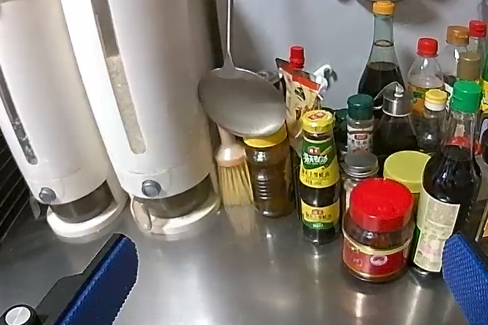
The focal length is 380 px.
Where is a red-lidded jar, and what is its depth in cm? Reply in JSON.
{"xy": [378, 226], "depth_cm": 38.7}
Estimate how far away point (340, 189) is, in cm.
47.6
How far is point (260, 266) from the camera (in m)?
0.48
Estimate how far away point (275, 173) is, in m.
0.52
